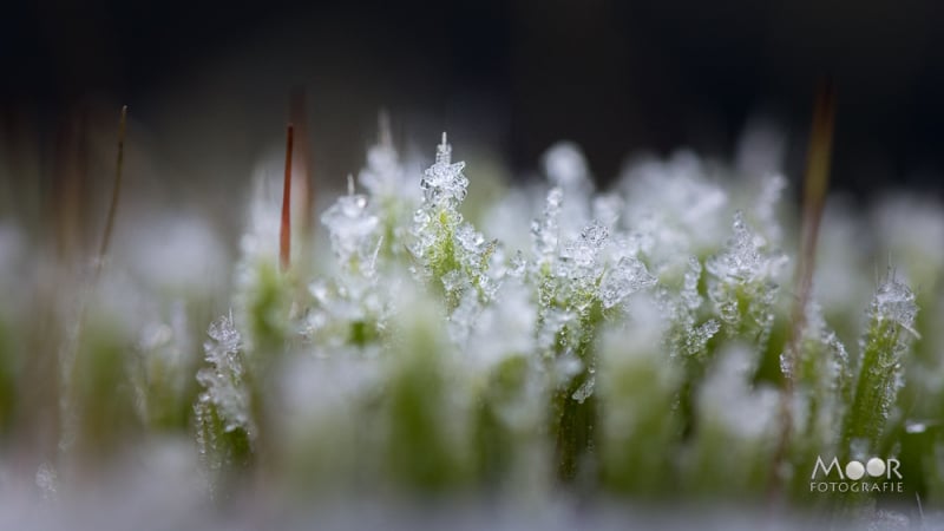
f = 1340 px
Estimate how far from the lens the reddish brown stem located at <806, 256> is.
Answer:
0.053 m
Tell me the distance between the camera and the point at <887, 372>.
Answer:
0.054 m
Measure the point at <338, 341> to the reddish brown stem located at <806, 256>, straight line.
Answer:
0.019 m
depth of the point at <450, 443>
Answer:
0.048 m
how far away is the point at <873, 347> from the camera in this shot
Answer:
0.054 m
